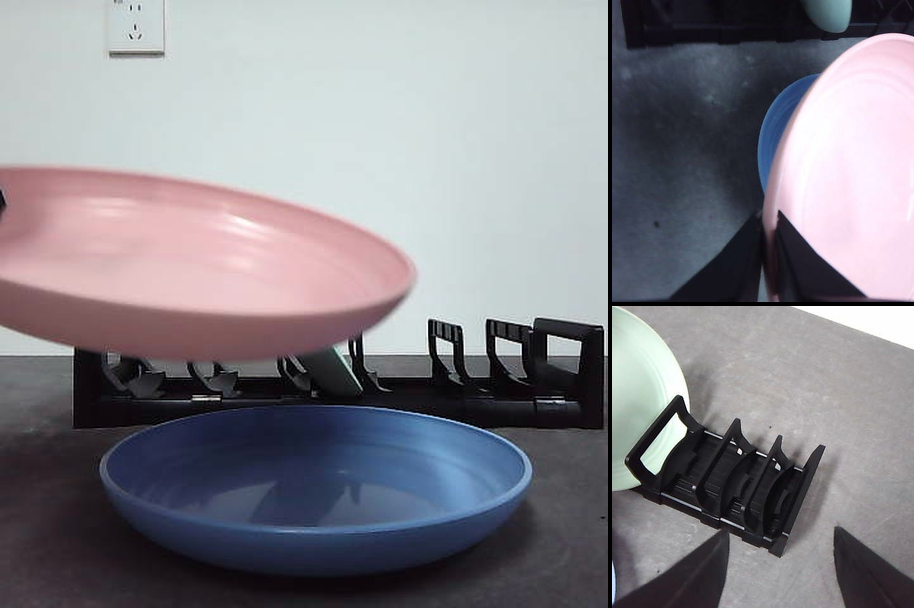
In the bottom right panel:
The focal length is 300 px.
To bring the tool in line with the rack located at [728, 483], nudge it left.
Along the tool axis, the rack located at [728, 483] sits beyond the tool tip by 231 millimeters.
